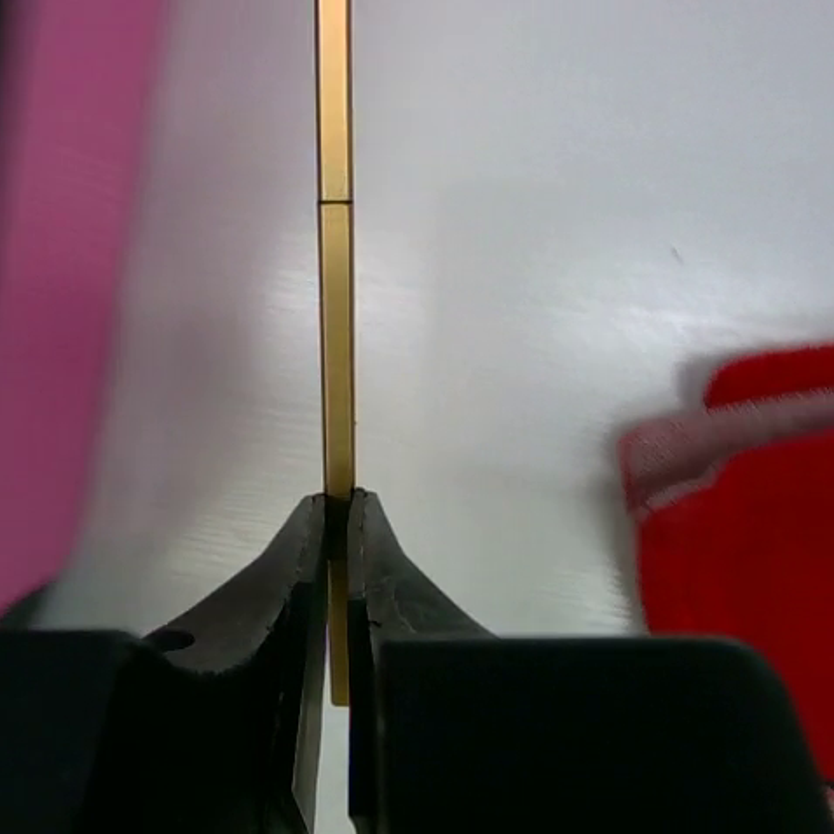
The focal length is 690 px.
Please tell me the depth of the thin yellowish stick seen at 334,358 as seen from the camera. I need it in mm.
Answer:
The thin yellowish stick seen at 334,358 sits about 132 millimeters away.
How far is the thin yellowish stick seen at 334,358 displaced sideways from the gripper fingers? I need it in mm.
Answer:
From here, 1 millimeter left.
